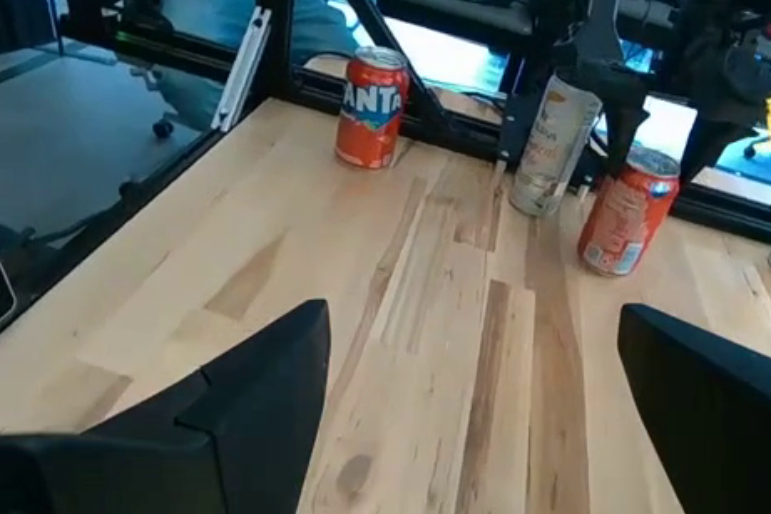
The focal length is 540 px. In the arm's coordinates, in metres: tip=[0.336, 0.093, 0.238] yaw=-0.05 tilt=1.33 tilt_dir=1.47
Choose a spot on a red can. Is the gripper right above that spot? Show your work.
Red can: at (636, 195)
Spot straight below the gripper: below the picture
Error right in the picture: about 0.204 m
Error up in the picture: about 0.345 m
Picture right, in the arm's axes = (cos(yaw), sin(yaw)) = (cos(-0.05), sin(-0.05)) = (0.999, -0.050)
Picture up, in the arm's axes = (-sin(yaw), cos(yaw)) = (0.050, 0.999)
Move = error right * picture right + error up * picture up = 0.204 * (0.999, -0.050) + 0.345 * (0.050, 0.999) = (0.221, 0.334) m
New position = tip + move = (0.336, 0.093) + (0.221, 0.334) = (0.557, 0.427) m
Length of the move = sqrt(0.221^2 + 0.334^2) = 0.400 m
Lined up (within 0.02 m)? 0.400 >= 0.02, so no
